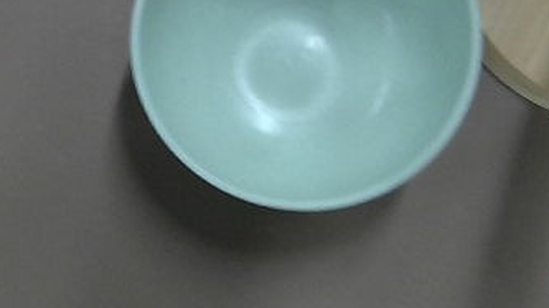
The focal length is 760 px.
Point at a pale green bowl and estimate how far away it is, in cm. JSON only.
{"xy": [305, 23], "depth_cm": 34.2}
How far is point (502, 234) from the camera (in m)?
0.334
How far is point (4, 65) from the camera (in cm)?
35.6
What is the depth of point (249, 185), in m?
0.299
